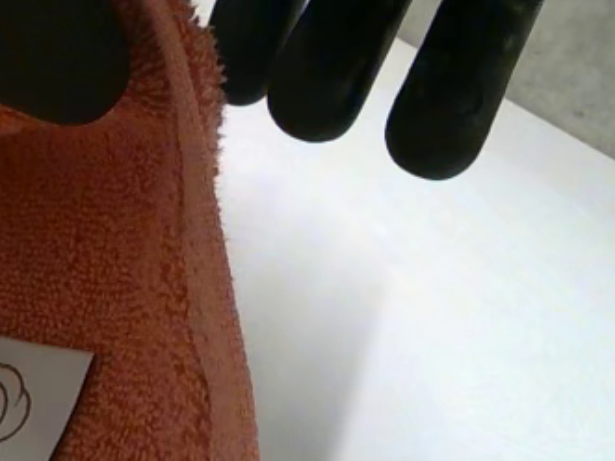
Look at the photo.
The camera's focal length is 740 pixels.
the point at column 404, row 240 z distance from camera: 41 centimetres
sensor-to-point at column 262, row 209 distance: 37 centimetres
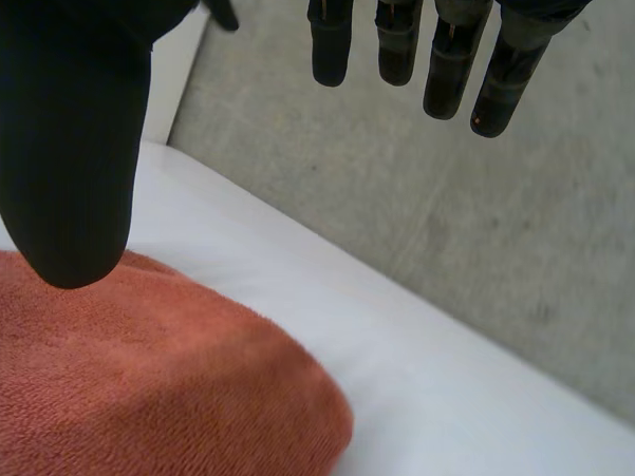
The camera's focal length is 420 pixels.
the point at column 549, row 64 z distance from camera: 56 centimetres
sensor-to-point at column 565, row 429 distance: 47 centimetres
